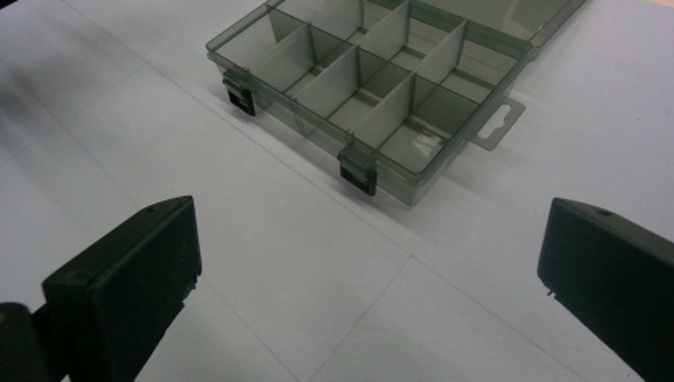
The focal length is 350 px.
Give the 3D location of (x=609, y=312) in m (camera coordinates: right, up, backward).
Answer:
(0.058, -0.026, -0.073)

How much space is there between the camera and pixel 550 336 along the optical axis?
17.5 cm

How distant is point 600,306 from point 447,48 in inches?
8.29

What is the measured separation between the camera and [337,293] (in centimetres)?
20.0

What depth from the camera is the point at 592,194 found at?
0.210 meters

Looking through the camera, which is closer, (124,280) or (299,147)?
(124,280)

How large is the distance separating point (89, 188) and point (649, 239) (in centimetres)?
31.6

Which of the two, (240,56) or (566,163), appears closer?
(566,163)

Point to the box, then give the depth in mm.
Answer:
(374,88), 262 mm

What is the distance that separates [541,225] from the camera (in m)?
0.205

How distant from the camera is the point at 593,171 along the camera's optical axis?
0.218 metres

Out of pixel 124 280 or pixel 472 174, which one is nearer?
pixel 124 280

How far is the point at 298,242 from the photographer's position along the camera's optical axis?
218 millimetres

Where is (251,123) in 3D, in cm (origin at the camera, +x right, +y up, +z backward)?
(-6.7, 5.3, -27.4)

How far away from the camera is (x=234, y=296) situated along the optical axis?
20.6cm

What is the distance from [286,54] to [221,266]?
0.531ft

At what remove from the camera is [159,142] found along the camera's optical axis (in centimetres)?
27.6
